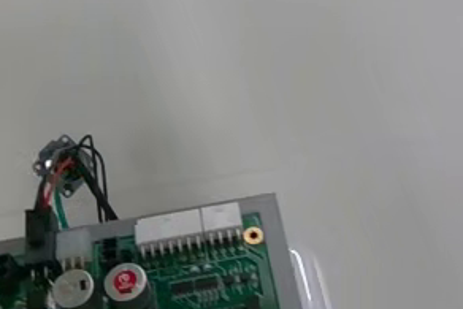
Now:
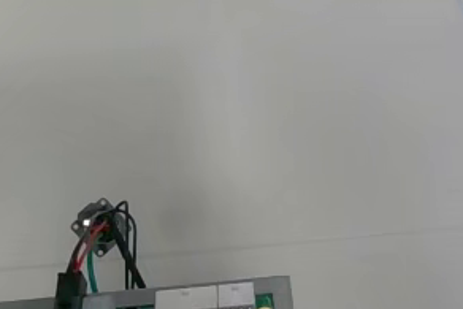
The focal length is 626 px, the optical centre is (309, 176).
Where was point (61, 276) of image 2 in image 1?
[28, 213]
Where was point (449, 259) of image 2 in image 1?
[430, 171]
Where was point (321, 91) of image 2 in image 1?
[283, 9]
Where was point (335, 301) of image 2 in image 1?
[318, 223]
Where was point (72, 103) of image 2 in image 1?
[17, 40]
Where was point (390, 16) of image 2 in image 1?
out of view
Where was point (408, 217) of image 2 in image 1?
[385, 132]
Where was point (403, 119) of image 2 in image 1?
[371, 33]
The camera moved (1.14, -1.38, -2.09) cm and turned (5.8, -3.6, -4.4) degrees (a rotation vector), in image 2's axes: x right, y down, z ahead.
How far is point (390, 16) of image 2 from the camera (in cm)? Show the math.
In image 1: out of view, so can't triangulate
Depth by eye ~ 74.7 cm
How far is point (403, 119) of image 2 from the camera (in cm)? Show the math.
In image 1: (371, 33)
Lens distortion: small
With the camera's turn undone = (371, 33) rotated by (-5.8, 3.6, 4.4) degrees = (418, 104)
Parallax in x = 418 - 403 = 15 px
Pixels from centre = 418 - 309 = 109 px
Depth = (focal length * move right - pixels from centre * move ahead) / parallax = (626 * 1.14 - 109 * (-2.09)) / 15 = (713.64 - (-227.81)) / 15 = 941.45 / 15 = 62.8 cm
